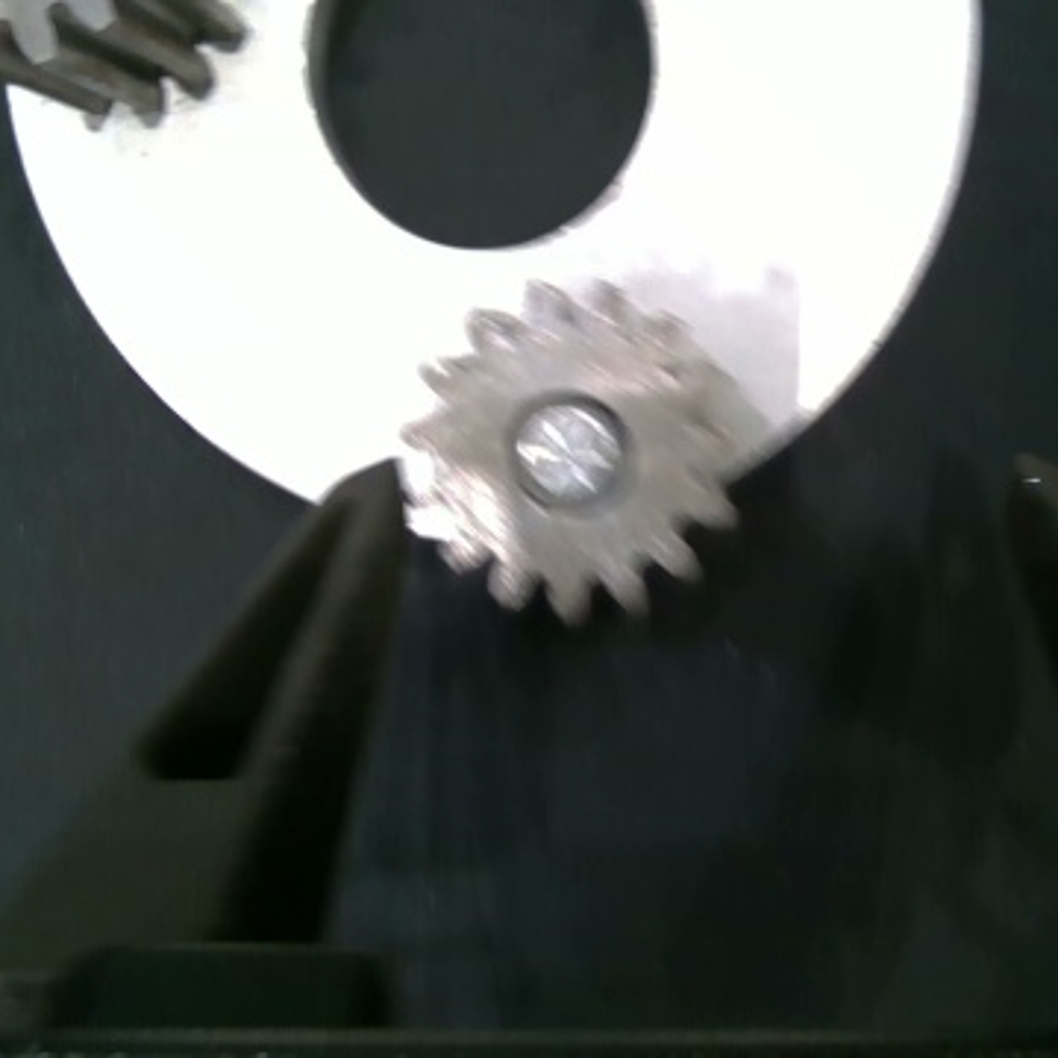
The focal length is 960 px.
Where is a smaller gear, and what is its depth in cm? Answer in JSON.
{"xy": [568, 442], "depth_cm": 12.8}
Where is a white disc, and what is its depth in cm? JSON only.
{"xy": [274, 304], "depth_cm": 14.1}
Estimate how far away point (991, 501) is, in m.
0.152
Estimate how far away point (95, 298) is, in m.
0.140
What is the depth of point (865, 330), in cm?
14.0
